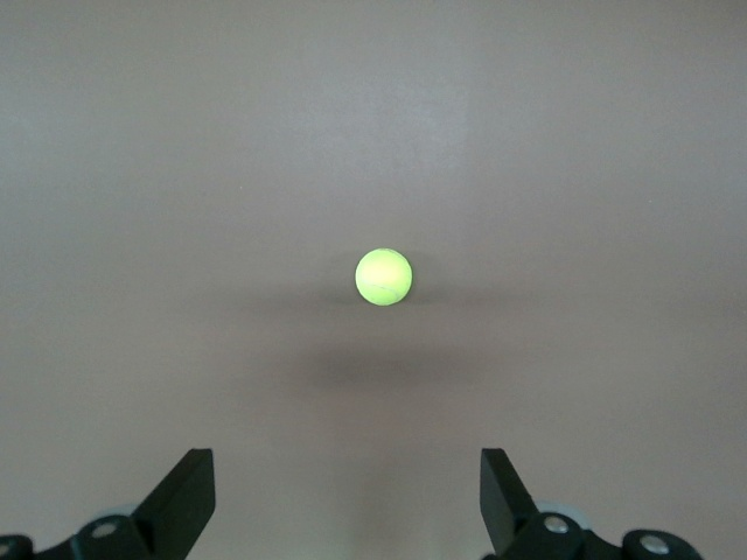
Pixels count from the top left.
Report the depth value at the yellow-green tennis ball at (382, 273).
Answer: 50.8 centimetres
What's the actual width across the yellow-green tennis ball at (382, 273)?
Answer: 6.4 centimetres
